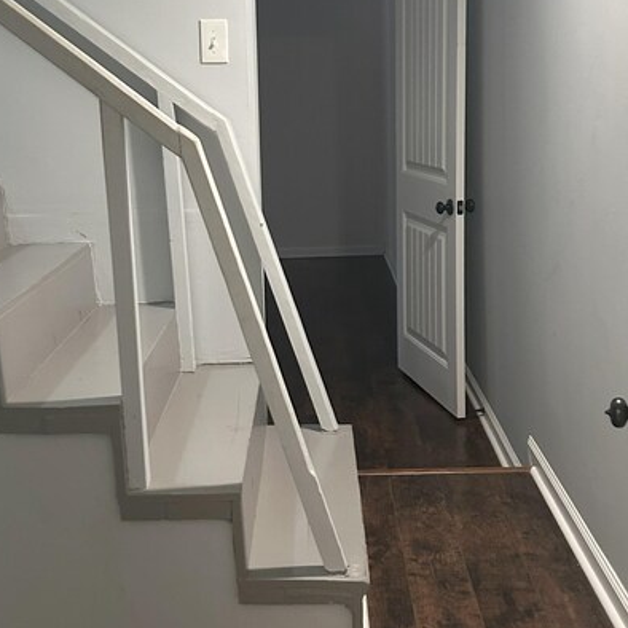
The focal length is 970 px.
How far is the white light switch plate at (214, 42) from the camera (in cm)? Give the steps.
Endpoints: (213, 18), (214, 65)
Actual span ≈ 14.0 cm
Apparent span = √((214 − 213)² + (65 − 18)²) = 47 px
Depth = focal length × actual span / apparent span = 970 × 14.0 / 47 = 288.9 cm
